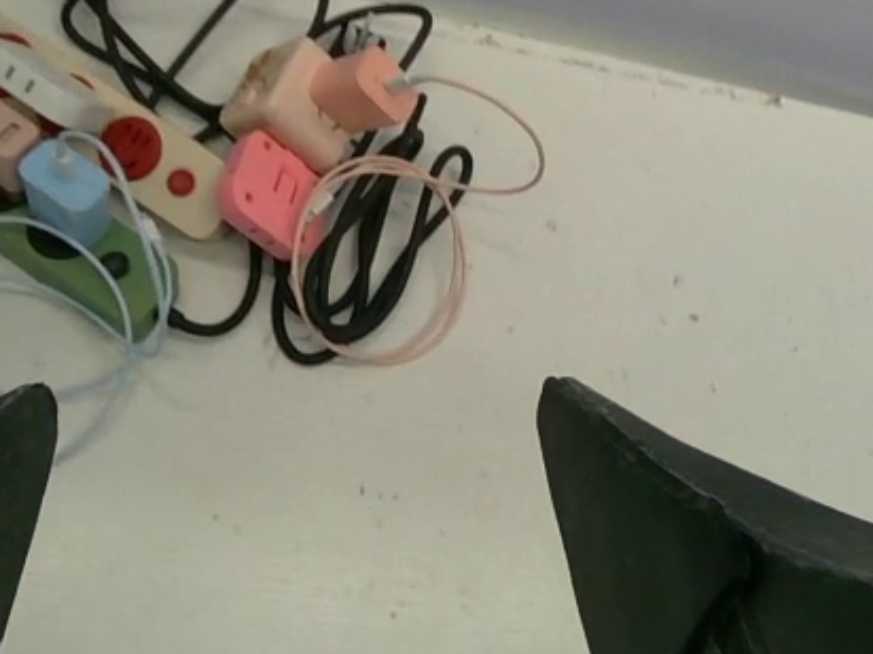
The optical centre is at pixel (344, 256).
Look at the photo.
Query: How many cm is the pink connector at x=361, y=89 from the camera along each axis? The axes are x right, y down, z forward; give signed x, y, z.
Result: (0.9, -8.7, 43.3)
